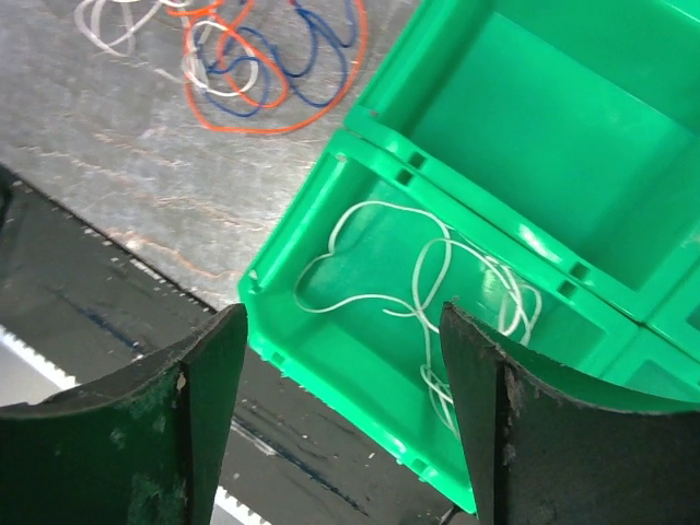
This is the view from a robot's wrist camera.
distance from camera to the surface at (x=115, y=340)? 330 mm
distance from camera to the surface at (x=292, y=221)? 255 mm
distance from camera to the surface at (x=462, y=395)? 125 mm
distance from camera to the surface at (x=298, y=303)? 281 mm
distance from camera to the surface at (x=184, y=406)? 94 mm
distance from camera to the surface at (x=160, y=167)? 314 mm
